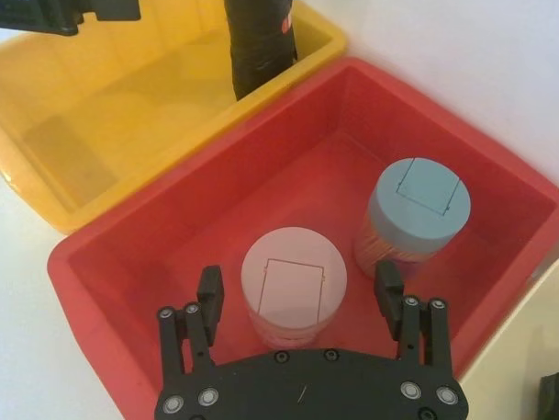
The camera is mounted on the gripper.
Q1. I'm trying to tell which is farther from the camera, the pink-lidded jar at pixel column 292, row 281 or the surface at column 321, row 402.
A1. pink-lidded jar at pixel column 292, row 281

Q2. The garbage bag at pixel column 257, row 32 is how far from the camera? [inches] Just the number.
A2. 9.3

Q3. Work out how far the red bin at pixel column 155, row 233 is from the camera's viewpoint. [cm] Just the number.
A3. 22.9

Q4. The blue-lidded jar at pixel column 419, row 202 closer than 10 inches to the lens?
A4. Yes.

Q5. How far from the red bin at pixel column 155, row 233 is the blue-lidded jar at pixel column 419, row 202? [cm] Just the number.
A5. 15.8

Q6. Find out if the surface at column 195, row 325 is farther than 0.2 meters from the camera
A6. No.

